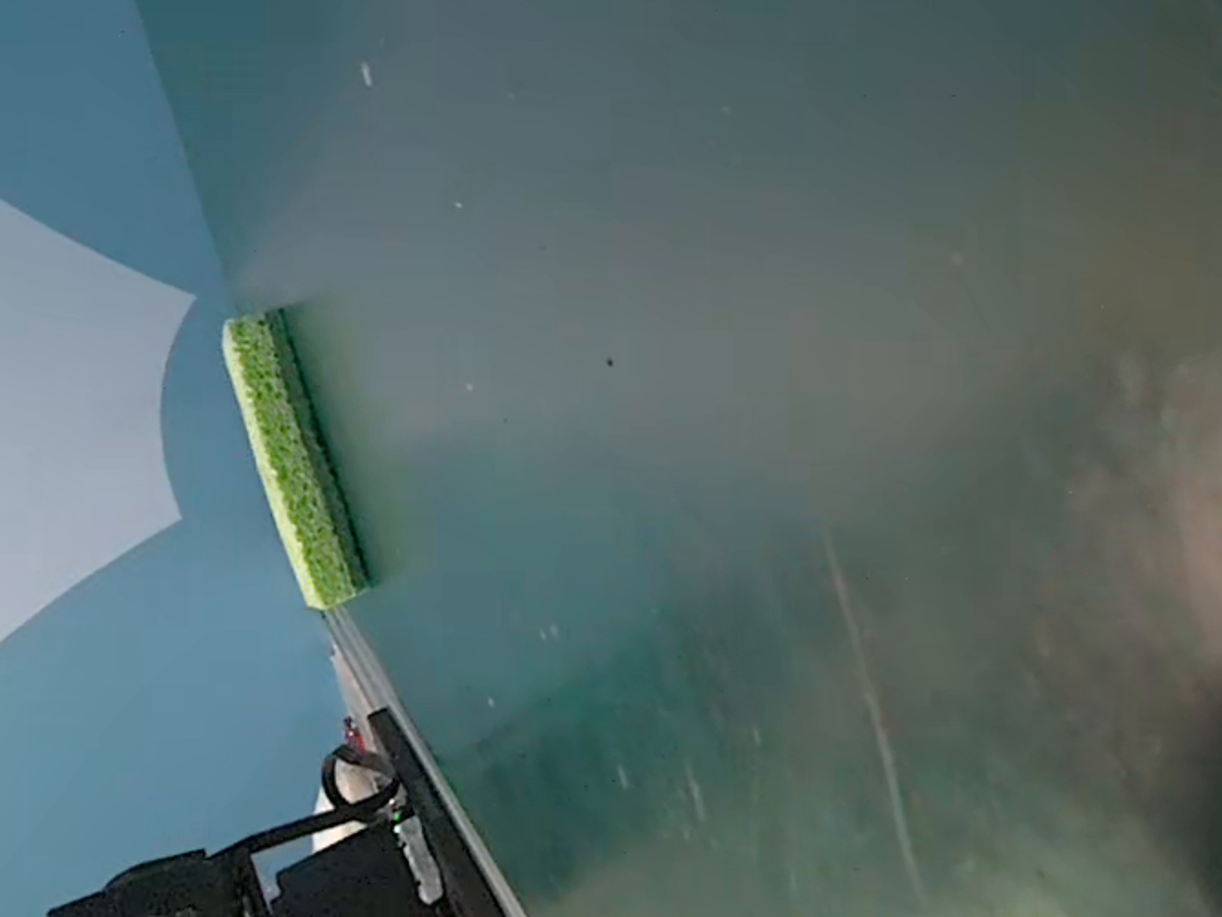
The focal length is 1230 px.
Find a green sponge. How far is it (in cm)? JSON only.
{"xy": [318, 539], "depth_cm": 49.4}
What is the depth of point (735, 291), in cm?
13.4
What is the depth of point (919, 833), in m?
0.134
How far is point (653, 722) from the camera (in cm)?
21.0
